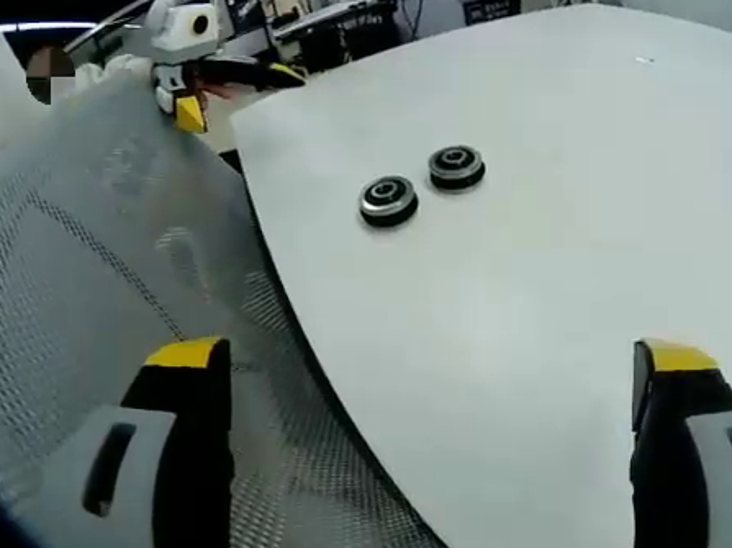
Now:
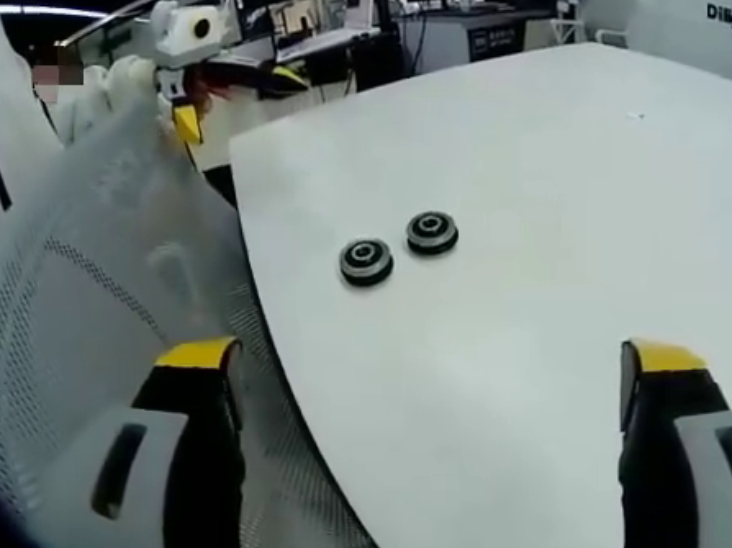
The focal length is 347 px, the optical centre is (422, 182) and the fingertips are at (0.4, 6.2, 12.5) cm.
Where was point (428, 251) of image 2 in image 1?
[453, 184]
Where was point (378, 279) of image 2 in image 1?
[402, 218]
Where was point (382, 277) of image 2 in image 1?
[405, 215]
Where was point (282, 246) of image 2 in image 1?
[293, 200]
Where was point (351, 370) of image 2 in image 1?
[378, 318]
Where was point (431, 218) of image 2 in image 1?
[455, 151]
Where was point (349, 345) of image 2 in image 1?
[374, 291]
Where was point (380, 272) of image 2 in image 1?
[404, 210]
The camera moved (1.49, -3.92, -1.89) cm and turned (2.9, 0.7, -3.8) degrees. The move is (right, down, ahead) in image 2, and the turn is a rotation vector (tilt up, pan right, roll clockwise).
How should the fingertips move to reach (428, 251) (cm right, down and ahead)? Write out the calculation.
Same point in image 1: (453, 184)
Lens distortion: small
Without the rotation = (453, 184) rotated by (-2.9, -0.7, 3.8) degrees = (448, 203)
Disparity in y = 203 - 251 = -48 px
Pixels from centre = 203 - 182 = 21 px
Depth = (focal length * move down - pixels from centre * move ahead) / disparity = (347 * (-3.92) - 21 * (-1.89)) / (-48) = (-1360.24 - (-39.69)) / (-48) = -1320.55 / (-48) = 27.5 cm
Right of the camera = (x - centre x) * depth / focal length = (428 - 422) * 27.5 / 347 = 0.5 cm
Down from the camera = (y - centre y) * depth / focal length = (251 - 182) * 27.5 / 347 = 5.5 cm
Offset = (right, down, depth) - fingertips = (0.5, 5.5, 27.5) - (0.4, 6.2, 12.5) = (0.1, -0.7, 15.0) cm
Between the fingers? no
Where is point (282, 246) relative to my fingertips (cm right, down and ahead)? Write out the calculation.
Same point in image 1: (293, 200)
Lens distortion: too large to triangulate
Depth ~ 31.8 cm
Right of the camera ~ -13.8 cm
Down from the camera ~ 6.3 cm
Offset = (right, down, depth) - fingertips = (-13.8, 6.3, 31.8) - (0.4, 6.2, 12.5) = (-14.2, 0.1, 19.3) cm
Between the fingers? no
